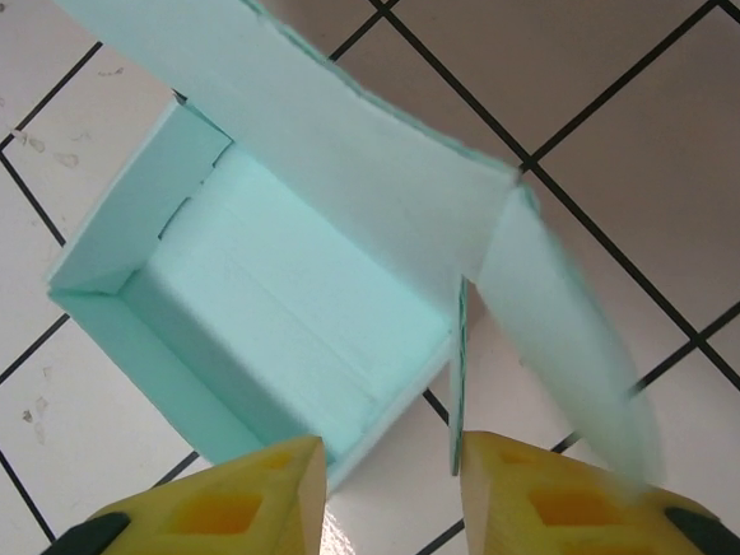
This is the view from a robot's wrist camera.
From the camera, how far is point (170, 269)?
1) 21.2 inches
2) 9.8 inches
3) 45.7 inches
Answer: 2
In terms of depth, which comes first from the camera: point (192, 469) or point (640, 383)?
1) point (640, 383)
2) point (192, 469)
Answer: 1
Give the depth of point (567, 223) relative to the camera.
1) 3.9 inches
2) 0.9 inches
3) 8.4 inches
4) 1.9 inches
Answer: 3
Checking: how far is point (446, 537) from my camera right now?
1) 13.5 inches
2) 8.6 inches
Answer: 2
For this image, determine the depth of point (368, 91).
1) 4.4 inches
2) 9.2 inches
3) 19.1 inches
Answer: 2
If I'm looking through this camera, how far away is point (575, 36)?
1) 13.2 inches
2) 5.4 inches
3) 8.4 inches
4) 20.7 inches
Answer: 3
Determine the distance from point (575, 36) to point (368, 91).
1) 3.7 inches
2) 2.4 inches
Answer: 1
